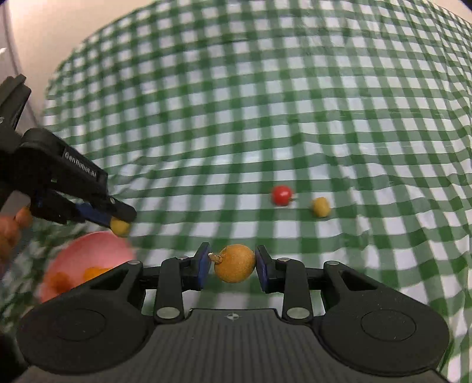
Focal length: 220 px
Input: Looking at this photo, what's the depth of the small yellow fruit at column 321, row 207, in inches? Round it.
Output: 12 inches.
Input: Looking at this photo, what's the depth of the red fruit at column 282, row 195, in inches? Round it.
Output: 13 inches.
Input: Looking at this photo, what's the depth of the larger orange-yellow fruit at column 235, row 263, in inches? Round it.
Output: 5 inches.
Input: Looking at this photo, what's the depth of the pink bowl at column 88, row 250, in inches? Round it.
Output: 12 inches.
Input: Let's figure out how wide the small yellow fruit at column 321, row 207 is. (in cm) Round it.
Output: Just about 3 centimeters.
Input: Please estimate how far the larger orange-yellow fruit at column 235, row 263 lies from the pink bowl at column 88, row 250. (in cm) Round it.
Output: About 32 centimeters, straight-line.
